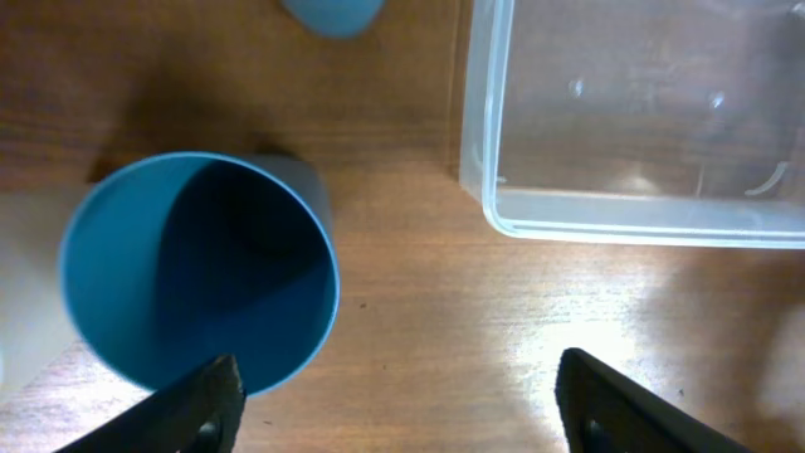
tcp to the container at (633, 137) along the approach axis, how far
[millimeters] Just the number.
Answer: 250
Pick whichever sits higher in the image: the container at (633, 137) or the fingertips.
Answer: the container at (633, 137)
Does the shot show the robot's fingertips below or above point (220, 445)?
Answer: above
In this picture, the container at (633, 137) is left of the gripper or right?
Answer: right
